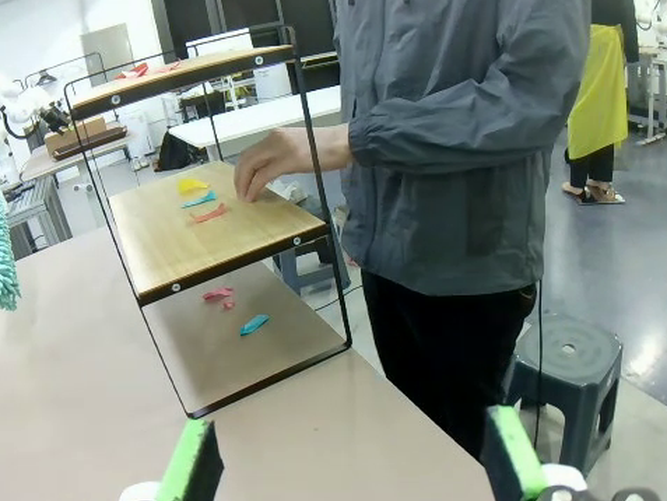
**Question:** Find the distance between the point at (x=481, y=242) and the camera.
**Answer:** 0.66 m

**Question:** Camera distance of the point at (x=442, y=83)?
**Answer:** 0.59 m

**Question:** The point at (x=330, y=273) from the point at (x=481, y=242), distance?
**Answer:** 1.79 m

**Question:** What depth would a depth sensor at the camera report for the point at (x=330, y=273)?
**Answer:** 2.43 m

